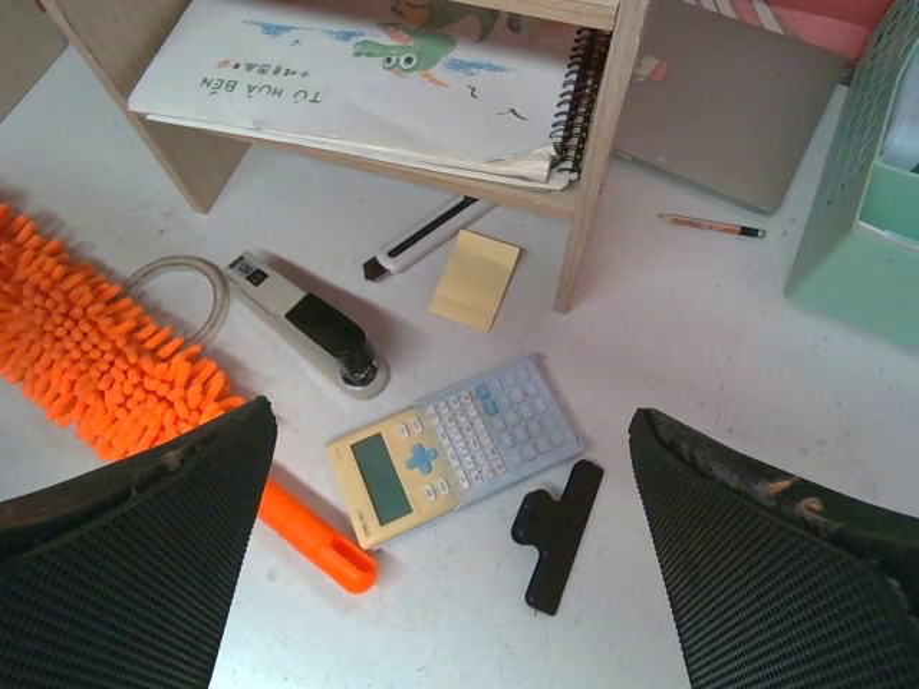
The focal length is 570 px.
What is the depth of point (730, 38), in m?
0.548
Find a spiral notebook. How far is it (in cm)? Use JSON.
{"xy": [432, 85], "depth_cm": 35.5}
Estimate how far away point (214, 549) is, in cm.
11.1
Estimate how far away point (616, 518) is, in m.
0.380
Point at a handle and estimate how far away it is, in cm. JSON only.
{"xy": [326, 549], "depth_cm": 35.0}
